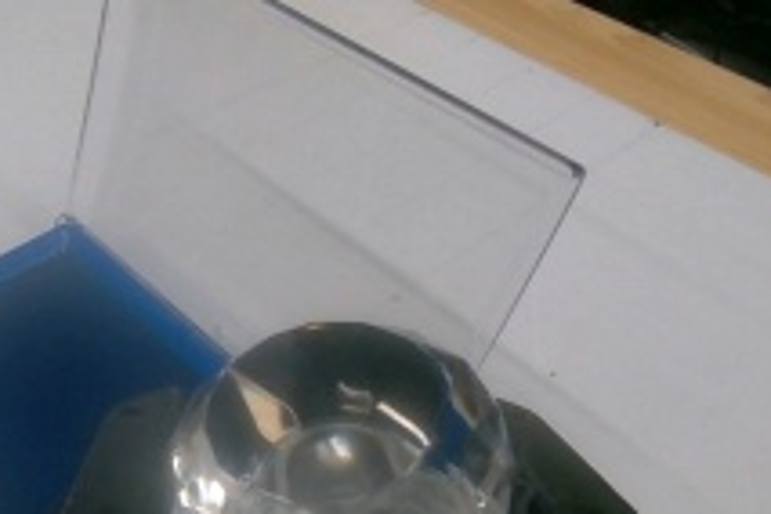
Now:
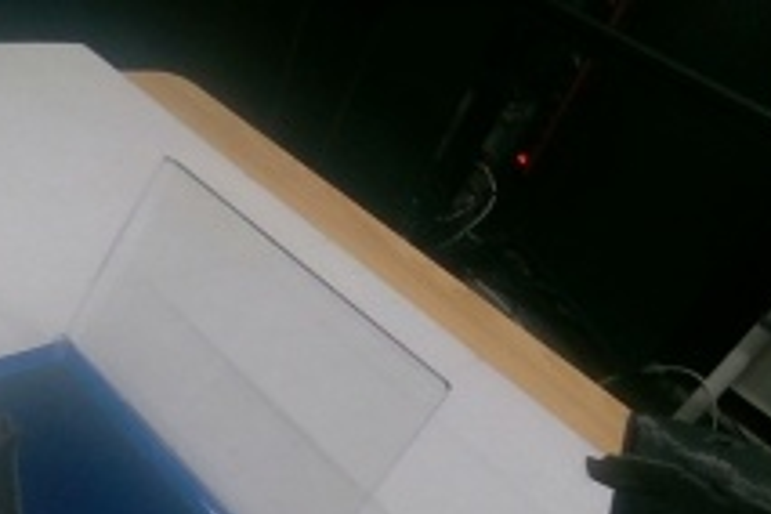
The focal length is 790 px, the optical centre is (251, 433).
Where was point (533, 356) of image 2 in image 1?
[741, 103]
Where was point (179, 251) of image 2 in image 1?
[167, 63]
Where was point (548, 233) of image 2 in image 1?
out of view
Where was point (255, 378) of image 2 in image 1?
[297, 222]
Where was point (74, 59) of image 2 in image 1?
out of view
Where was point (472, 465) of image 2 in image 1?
[655, 278]
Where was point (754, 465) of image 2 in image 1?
on the gripper
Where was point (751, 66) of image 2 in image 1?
out of view
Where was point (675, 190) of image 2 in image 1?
out of view
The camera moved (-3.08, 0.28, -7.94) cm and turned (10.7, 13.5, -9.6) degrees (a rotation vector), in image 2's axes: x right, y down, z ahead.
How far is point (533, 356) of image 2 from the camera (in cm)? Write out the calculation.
Match in image 1: (741, 103)
Lens distortion: small
Without the rotation = (741, 103) rotated by (-10.7, -13.5, 9.6) degrees = (525, 348)
Shift in x = 525 - 533 = -8 px, too small to triangulate
Estimated depth ≈ 49.8 cm
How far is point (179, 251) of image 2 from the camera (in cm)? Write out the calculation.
Match in image 1: (167, 63)
Lens distortion: small
Without the rotation = (167, 63) rotated by (-10.7, -13.5, 9.6) degrees = (34, 195)
Shift in x = 34 - 179 = -145 px
Pixels from centre = 34 - 251 = -217 px
Depth = (focal length · move right - pixels from centre · move ahead) / shift = (790 · (-3.08) - (-217) · (-7.94)) / (-145) = (-2433.2 - 1722.98) / (-145) = -4156.18 / (-145) = 28.7 cm
